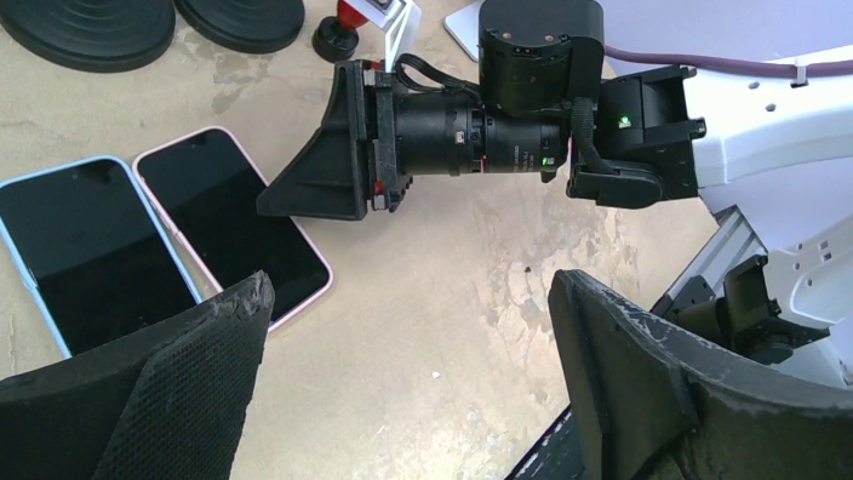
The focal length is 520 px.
Q1. What's the straight-line gap from fingertip to the phone stand at (82, 6)?
A1. 370 millimetres

Q2. The pink-cased phone at (156, 206) — left of the gripper or not?
A2. yes

